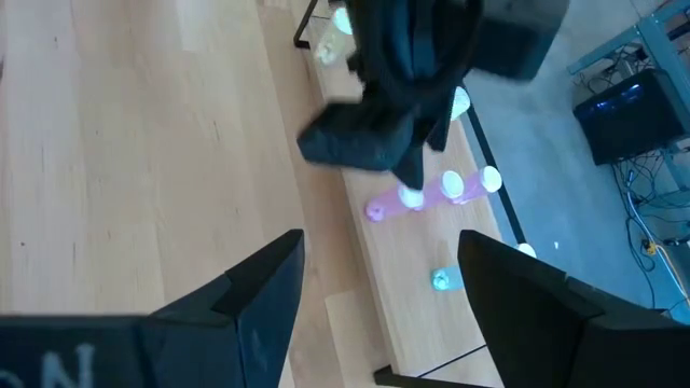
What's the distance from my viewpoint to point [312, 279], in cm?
Somewhere near 35.4 centimeters.
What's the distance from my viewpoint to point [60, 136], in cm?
Somewhere near 29.6 centimeters.
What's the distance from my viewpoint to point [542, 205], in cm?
Somewhere near 198.4 centimeters.
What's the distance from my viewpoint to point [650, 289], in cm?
Somewhere near 220.4 centimeters.
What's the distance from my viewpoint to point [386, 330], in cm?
Somewhere near 32.6 centimeters.
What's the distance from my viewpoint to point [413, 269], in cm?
Somewhere near 35.6 centimeters.
